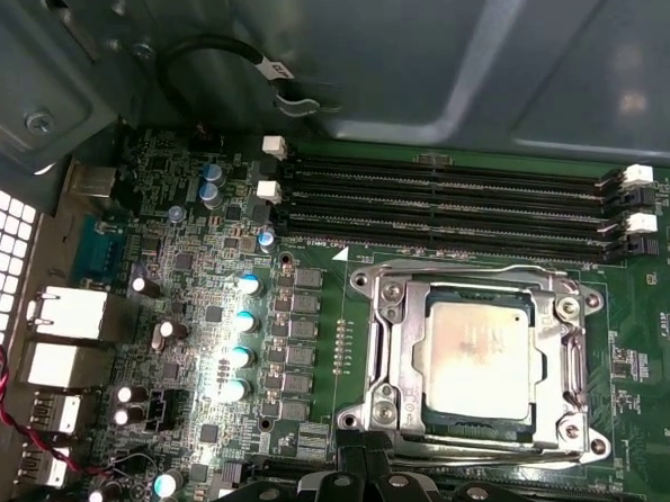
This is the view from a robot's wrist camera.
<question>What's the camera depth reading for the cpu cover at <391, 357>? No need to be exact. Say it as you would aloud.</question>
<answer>One hundred seventy-one millimetres.</answer>
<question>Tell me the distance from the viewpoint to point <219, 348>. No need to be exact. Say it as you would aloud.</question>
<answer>One hundred seventy-eight millimetres.</answer>
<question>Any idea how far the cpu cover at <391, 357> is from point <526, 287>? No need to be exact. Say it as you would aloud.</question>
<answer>Sixty-two millimetres.</answer>
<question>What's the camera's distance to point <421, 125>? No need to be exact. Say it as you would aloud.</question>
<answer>One hundred ninety-three millimetres.</answer>
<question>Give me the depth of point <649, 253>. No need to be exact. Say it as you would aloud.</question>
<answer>One hundred sixty-eight millimetres.</answer>
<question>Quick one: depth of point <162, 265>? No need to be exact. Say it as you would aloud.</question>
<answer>One hundred eighty-seven millimetres.</answer>
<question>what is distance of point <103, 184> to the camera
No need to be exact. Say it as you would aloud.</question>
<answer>One hundred seventy millimetres.</answer>
